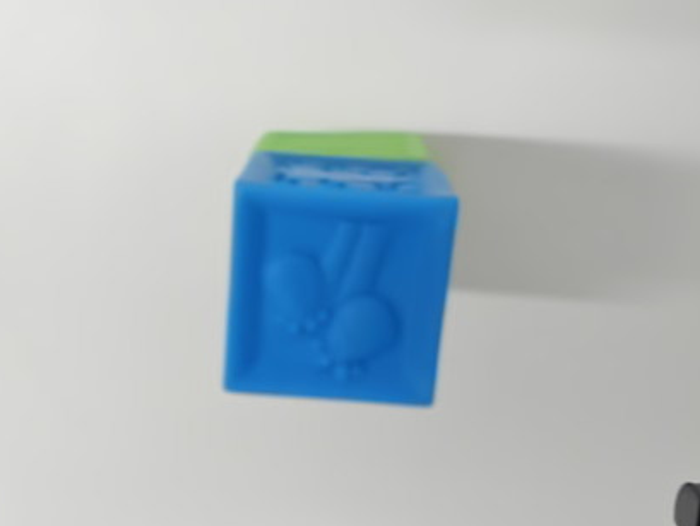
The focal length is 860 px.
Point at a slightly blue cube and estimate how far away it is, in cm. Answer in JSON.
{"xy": [343, 240], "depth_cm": 20.7}
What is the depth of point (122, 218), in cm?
30.8
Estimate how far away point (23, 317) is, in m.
0.319
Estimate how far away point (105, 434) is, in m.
0.332
